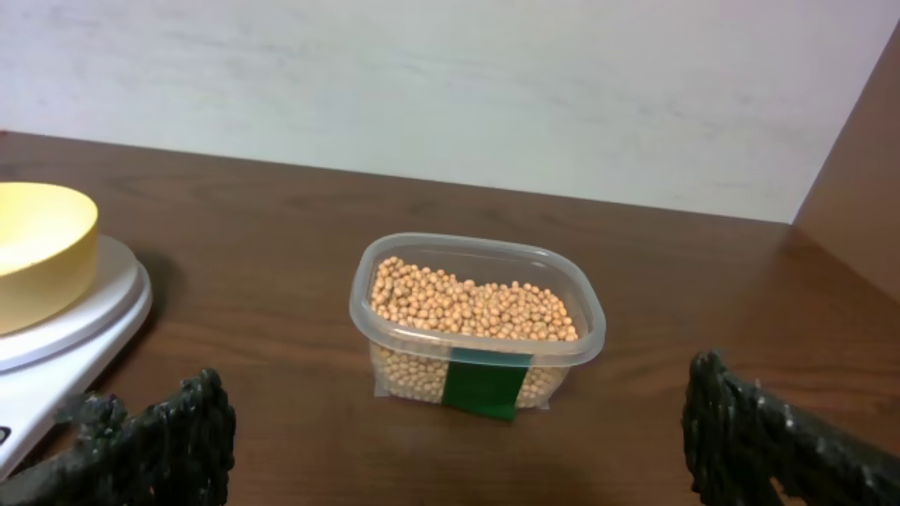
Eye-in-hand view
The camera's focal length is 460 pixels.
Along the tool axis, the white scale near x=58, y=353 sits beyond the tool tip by 14 cm.
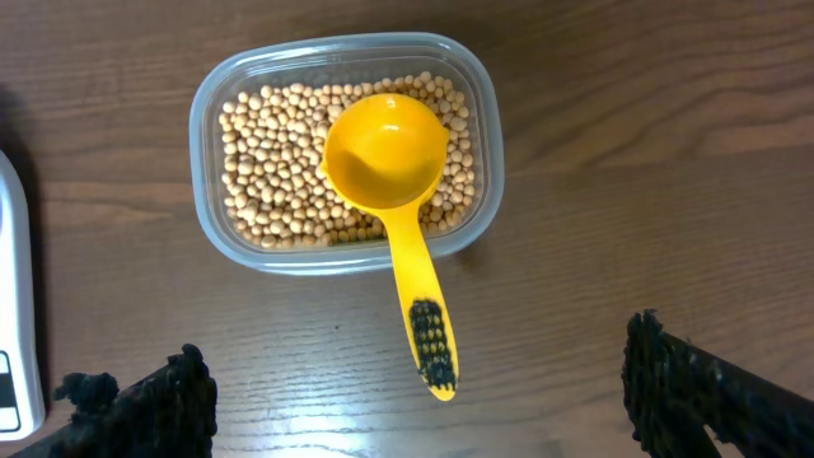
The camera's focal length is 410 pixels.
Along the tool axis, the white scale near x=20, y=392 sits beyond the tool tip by 12 cm.
